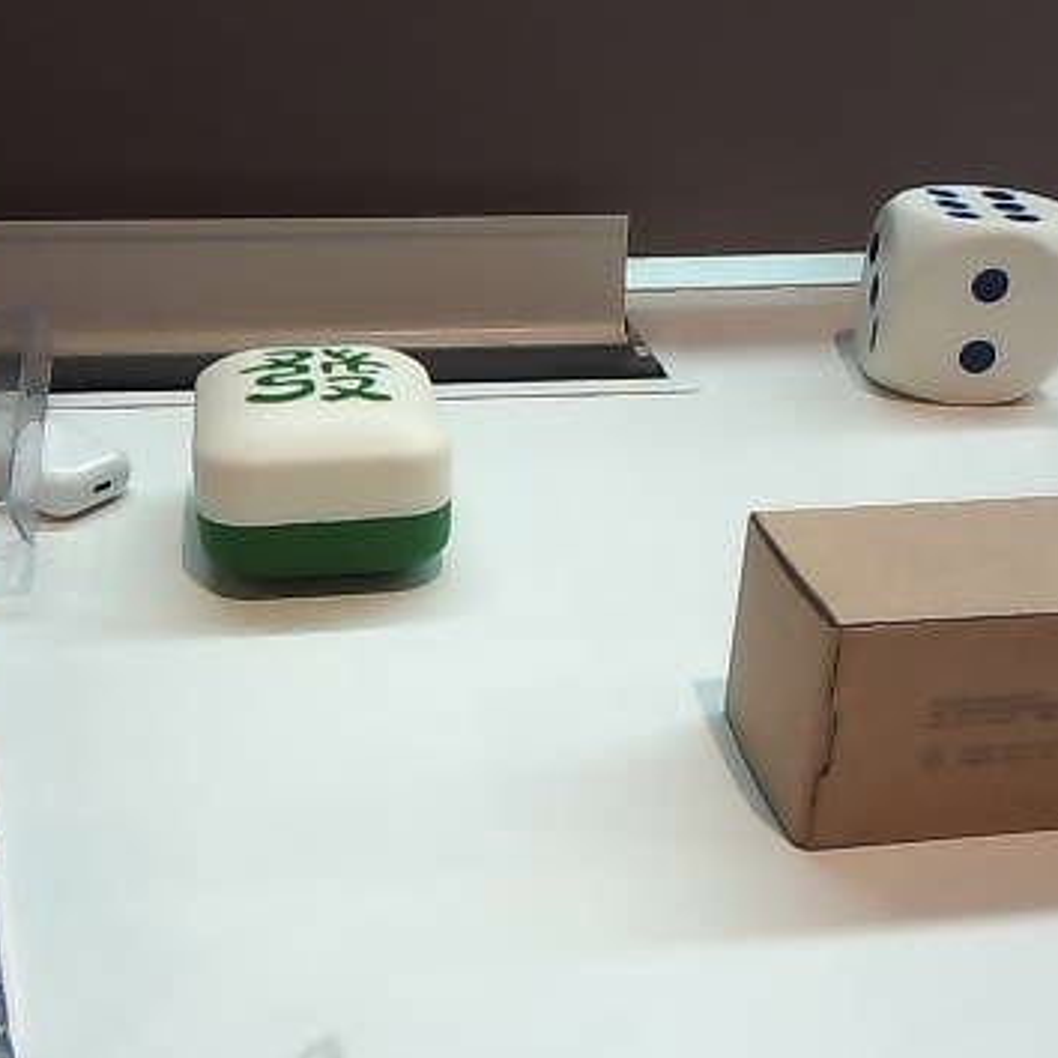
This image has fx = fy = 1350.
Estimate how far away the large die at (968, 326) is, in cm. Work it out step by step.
Actual span ≈ 10.3 cm
Opposite edges: (960, 403), (984, 186)
Span in pixels = √((984 - 960)² + (403 - 186)²) = 218 px
Distance = focal length · actual span / span in pixels = 1350 · 10.3 / 218 = 63.8 cm
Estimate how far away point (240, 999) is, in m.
0.305
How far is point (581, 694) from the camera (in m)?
0.413
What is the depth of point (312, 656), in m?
0.429
